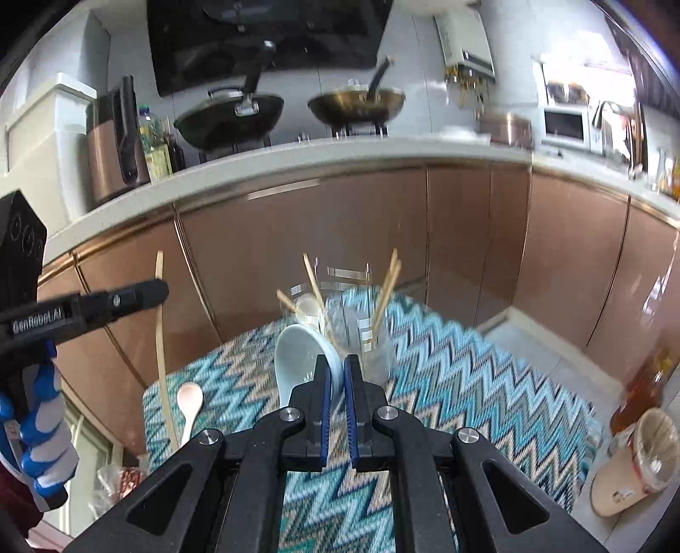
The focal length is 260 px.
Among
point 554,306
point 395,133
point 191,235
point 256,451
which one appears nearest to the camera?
point 256,451

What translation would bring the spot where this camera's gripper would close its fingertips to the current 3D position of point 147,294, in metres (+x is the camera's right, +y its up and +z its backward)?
(-0.127, 0.038, -0.012)

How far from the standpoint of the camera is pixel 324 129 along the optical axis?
36.86 inches

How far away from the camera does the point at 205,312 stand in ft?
1.645

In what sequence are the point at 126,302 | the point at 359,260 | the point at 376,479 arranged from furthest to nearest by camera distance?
the point at 359,260, the point at 376,479, the point at 126,302

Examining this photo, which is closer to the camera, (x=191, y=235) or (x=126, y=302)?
(x=126, y=302)

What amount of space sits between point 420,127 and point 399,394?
4.211 ft

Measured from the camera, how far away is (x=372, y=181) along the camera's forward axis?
20.63 inches

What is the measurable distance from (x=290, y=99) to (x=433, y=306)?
0.956 m

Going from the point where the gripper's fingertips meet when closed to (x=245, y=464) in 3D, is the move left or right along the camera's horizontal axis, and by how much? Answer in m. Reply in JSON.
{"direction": "left", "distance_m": 0.025}

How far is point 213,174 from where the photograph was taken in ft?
1.275

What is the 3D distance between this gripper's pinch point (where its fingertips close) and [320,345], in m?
0.016

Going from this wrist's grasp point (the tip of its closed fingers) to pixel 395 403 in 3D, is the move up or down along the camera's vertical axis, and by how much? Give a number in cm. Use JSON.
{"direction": "down", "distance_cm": 11.4}

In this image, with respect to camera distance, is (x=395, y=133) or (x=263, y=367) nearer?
(x=263, y=367)

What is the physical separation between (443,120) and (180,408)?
5.275 ft

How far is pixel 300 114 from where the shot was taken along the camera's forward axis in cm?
86.7

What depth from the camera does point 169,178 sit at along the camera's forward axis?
35.7cm

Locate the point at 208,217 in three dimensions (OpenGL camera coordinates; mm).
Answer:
(-234, 145, -424)

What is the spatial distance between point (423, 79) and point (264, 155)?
3.863 ft

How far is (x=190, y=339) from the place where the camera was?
51.3cm

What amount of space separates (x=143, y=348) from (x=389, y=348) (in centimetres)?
53.0

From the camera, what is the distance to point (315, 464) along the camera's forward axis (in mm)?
65

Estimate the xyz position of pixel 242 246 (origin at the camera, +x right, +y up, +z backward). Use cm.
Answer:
(-18.1, 9.7, -47.7)

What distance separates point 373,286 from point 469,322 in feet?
1.839

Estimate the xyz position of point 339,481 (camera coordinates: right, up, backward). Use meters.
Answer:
(0.004, -0.215, -0.248)

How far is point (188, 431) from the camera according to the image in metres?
0.306

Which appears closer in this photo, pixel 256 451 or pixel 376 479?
pixel 256 451
